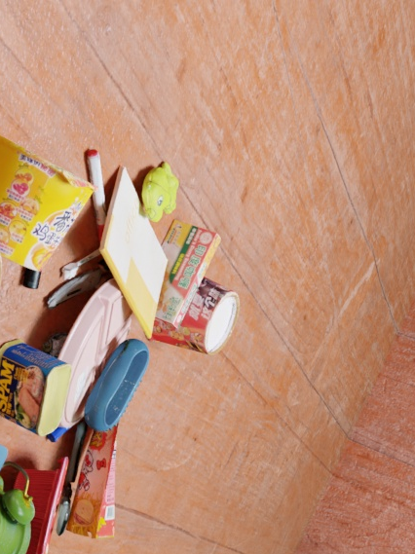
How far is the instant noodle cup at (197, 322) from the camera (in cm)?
143.8
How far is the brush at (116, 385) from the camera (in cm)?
125.1
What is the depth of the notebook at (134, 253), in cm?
123.9
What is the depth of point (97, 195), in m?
1.161
